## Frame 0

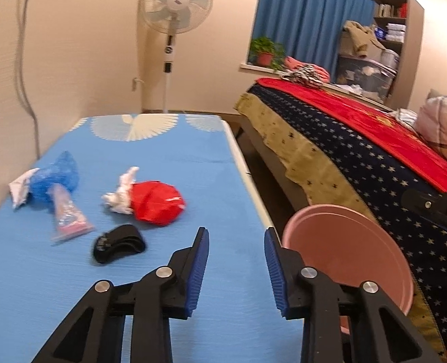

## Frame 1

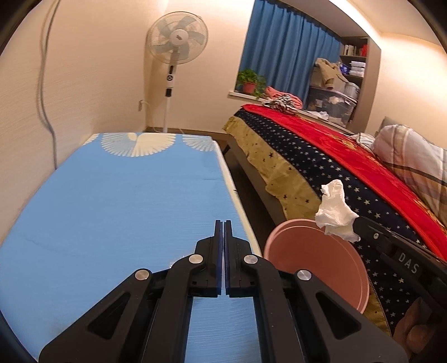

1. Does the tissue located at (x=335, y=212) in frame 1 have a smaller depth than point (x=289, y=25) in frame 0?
yep
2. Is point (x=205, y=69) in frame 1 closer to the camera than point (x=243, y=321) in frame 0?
nope
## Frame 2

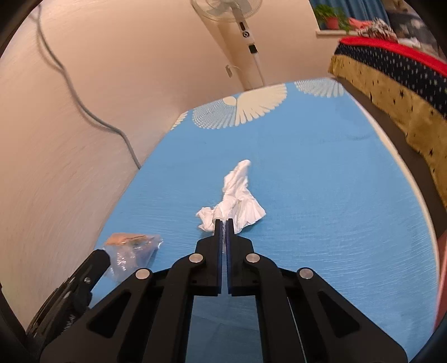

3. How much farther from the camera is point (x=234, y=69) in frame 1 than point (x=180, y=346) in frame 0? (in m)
1.183 m
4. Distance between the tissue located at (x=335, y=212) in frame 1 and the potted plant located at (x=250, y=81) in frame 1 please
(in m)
roughly 1.780 m
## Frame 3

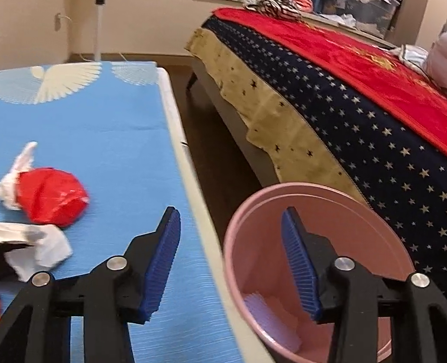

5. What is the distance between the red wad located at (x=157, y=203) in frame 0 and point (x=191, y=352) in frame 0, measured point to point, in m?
roughly 0.180 m
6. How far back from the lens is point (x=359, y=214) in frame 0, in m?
roughly 0.335 m
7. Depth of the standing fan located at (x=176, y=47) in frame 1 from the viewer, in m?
roughly 0.899 m
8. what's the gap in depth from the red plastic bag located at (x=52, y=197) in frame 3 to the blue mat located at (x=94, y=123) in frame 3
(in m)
roughly 0.139 m
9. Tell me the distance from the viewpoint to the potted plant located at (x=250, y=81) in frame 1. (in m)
roughly 1.563 m
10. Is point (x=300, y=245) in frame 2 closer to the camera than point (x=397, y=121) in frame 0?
yep
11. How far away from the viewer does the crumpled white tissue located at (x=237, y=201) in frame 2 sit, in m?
roughly 0.154 m
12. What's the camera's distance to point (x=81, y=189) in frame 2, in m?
roughly 0.226 m
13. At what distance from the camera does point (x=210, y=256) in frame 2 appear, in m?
roughly 0.084 m
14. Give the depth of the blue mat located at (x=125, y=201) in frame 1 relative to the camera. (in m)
roughly 0.278 m
